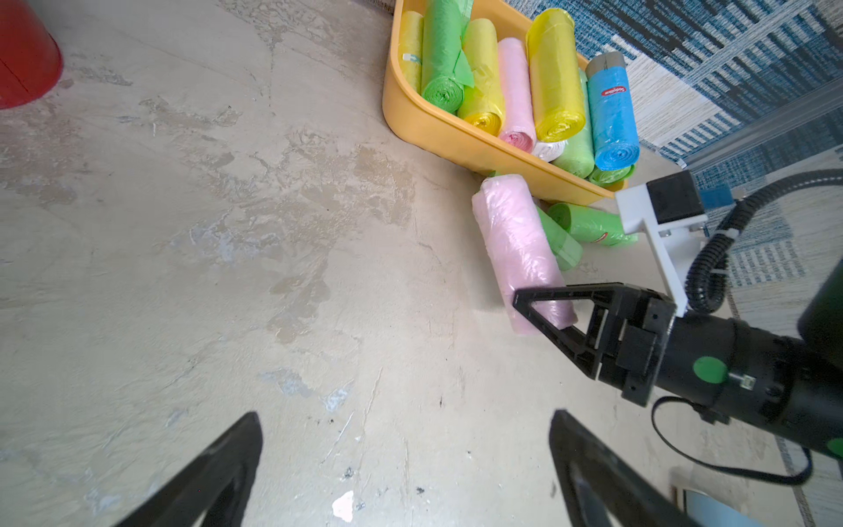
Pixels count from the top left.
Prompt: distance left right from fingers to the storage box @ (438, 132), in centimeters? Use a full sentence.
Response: Centering the tool tip on the storage box @ (438, 132) calls for a sideways translation of 3.2 centimeters to the right.

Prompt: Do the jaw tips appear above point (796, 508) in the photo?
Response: Yes.

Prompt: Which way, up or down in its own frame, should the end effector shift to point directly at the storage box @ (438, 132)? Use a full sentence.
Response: In the gripper frame, pointing straight at the storage box @ (438, 132) requires the gripper to move up.

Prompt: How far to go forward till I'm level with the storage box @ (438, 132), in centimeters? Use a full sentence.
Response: In the gripper's forward direction, the gap from the tips to the storage box @ (438, 132) measures 26.4 centimeters.

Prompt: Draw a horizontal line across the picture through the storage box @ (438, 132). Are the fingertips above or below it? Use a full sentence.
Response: The fingertips appear below the storage box @ (438, 132) in the picture.

